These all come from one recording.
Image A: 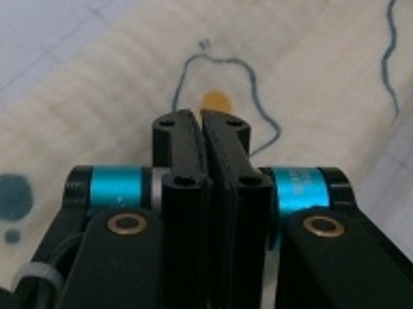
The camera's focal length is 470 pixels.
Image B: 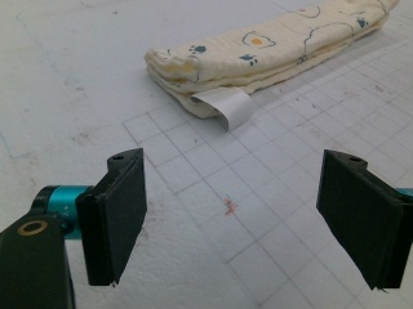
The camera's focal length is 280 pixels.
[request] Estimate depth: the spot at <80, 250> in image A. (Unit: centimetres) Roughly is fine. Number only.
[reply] 6
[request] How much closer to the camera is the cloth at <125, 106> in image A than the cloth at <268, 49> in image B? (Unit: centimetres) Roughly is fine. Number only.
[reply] 14
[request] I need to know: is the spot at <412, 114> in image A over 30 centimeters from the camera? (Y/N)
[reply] N
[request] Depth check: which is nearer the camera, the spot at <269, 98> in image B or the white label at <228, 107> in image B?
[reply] white label at <228, 107> in image B
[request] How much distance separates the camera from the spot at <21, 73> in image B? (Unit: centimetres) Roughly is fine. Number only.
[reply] 23
